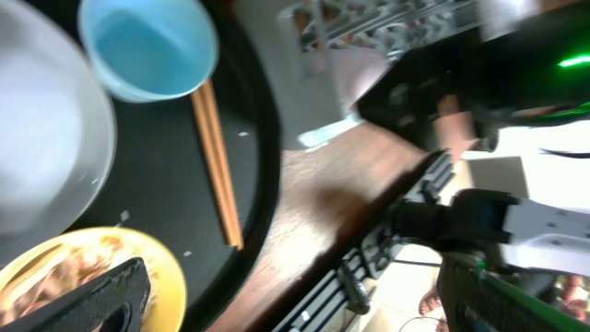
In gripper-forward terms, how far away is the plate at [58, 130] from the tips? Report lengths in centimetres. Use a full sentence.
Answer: The forward distance from the fingertips along the gripper's axis to the plate at [58, 130] is 14.1 cm.
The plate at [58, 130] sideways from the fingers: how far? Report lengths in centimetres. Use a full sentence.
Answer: The left-right offset of the plate at [58, 130] with respect to the end effector is 17.8 cm left.
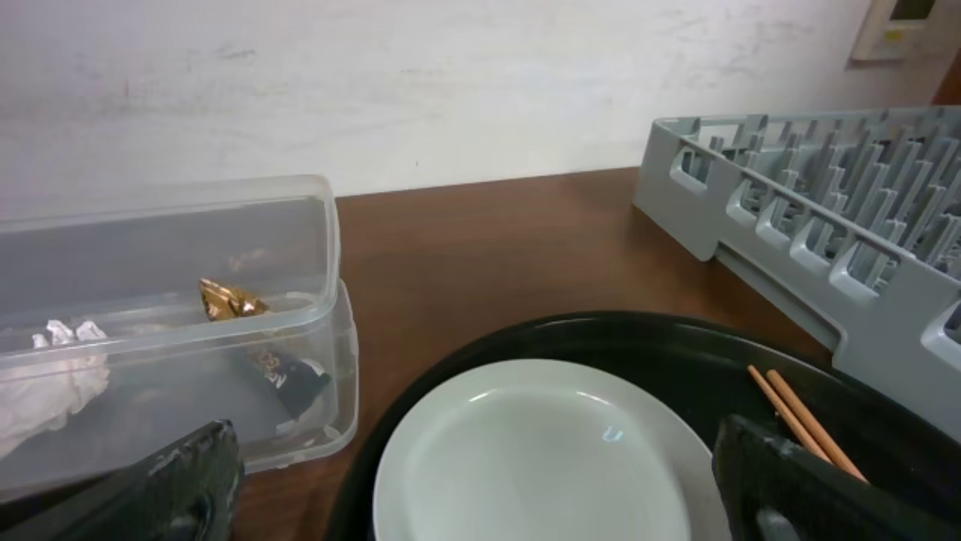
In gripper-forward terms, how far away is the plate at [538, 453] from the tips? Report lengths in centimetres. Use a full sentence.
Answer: The forward distance from the fingertips along the gripper's axis to the plate is 14.6 cm.
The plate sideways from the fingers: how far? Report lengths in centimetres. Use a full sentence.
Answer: The left-right offset of the plate with respect to the end effector is 3.5 cm right.
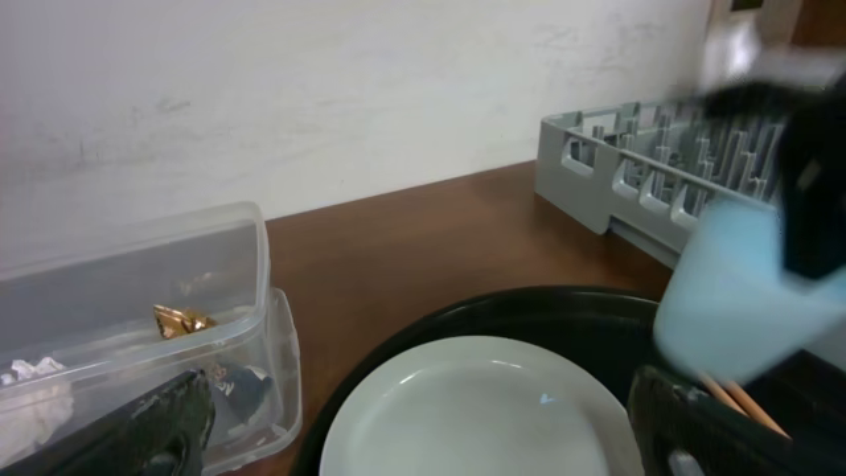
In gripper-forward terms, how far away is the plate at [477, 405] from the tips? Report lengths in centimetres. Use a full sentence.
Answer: The forward distance from the fingertips along the gripper's axis to the plate is 14.7 cm.
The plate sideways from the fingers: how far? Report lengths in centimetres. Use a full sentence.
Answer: The left-right offset of the plate with respect to the end effector is 3.8 cm right.
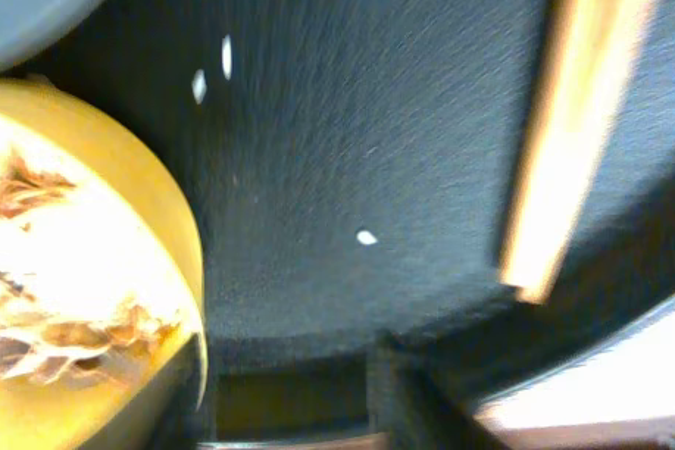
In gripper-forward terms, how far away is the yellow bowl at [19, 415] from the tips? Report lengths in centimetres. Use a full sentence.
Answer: The forward distance from the fingertips along the gripper's axis to the yellow bowl is 2.5 cm.
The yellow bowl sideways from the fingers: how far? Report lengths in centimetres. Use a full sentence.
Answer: The left-right offset of the yellow bowl with respect to the end effector is 8.1 cm left.
